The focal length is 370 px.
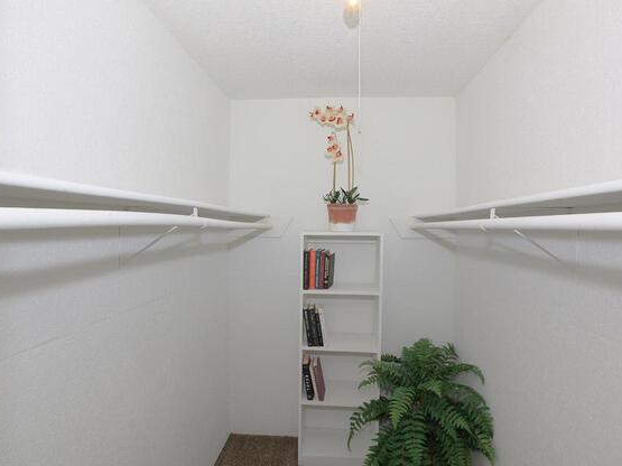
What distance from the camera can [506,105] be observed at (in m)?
1.75

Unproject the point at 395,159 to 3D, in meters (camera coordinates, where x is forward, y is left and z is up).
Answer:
(2.61, -0.60, 0.52)

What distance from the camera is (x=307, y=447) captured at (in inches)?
94.2

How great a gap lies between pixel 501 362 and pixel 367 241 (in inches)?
45.2

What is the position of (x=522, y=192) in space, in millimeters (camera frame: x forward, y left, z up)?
(1576, -918, 177)

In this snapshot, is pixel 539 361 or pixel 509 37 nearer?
pixel 539 361

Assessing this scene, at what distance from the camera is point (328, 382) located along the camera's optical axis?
255 cm

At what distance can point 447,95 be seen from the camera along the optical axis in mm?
2543

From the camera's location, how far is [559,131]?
4.26 ft

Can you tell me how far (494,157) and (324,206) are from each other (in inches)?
46.0

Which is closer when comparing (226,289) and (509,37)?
(509,37)

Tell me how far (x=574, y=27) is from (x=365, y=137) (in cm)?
149

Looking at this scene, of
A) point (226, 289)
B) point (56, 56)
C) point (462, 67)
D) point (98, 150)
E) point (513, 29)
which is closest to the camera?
point (56, 56)

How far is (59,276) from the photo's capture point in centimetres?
106

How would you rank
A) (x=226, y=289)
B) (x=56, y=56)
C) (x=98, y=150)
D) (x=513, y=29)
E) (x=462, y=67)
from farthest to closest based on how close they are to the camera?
(x=226, y=289)
(x=462, y=67)
(x=513, y=29)
(x=98, y=150)
(x=56, y=56)

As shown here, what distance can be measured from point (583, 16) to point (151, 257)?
1.79 metres

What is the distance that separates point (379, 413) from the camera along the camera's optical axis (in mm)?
1966

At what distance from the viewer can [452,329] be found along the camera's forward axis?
8.26 ft

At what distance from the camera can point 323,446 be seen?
7.86ft

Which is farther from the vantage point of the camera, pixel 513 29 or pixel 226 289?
pixel 226 289

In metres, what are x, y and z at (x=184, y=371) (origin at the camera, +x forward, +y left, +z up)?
(1.94, 0.65, -0.71)

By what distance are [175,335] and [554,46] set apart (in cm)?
201

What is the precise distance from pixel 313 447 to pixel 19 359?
195cm
